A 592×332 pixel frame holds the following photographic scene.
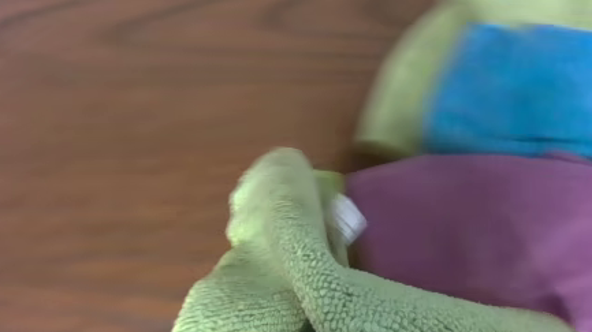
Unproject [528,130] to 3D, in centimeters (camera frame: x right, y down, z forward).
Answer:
(15.1, -2.3, 27.7)

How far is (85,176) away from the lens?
342 mm

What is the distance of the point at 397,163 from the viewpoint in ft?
1.016

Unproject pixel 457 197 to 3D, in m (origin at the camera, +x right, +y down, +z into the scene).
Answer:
(0.104, 0.020, 0.277)

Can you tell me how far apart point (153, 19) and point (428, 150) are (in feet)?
0.853

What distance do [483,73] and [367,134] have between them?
93 millimetres

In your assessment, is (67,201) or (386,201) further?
(67,201)

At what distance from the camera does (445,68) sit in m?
0.300

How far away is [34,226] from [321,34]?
0.267 meters

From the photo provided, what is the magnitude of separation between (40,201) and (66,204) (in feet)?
0.063

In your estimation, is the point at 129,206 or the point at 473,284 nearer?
the point at 473,284

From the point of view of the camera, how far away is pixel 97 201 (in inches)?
13.16

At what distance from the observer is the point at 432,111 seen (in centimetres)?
30.4

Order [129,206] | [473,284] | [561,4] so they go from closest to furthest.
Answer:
1. [473,284]
2. [129,206]
3. [561,4]

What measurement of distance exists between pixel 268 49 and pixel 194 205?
0.479 ft

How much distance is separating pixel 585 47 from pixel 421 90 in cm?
11.2

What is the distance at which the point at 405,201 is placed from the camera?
29.2 centimetres

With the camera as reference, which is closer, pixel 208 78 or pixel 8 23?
pixel 208 78

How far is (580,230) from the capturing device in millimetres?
248

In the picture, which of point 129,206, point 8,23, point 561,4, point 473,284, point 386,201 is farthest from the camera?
point 8,23

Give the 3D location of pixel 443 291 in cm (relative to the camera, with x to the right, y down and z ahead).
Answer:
(9.4, 8.0, 27.2)

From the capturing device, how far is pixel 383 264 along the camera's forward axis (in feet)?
0.950

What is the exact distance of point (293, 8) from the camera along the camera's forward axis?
0.397m
